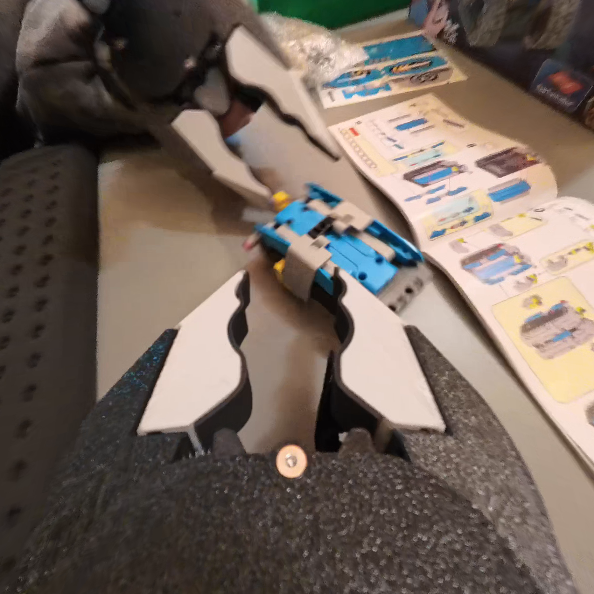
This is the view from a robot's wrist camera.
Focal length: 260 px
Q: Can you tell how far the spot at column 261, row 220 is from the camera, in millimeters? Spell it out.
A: two hundred thirty-five millimetres
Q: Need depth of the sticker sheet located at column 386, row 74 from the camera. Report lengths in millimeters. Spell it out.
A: three hundred twenty millimetres
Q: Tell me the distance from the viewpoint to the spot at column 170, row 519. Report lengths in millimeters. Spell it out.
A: forty-four millimetres
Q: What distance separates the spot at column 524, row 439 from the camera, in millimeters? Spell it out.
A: one hundred forty-eight millimetres
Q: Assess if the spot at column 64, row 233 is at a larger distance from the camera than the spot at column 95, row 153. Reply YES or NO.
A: NO
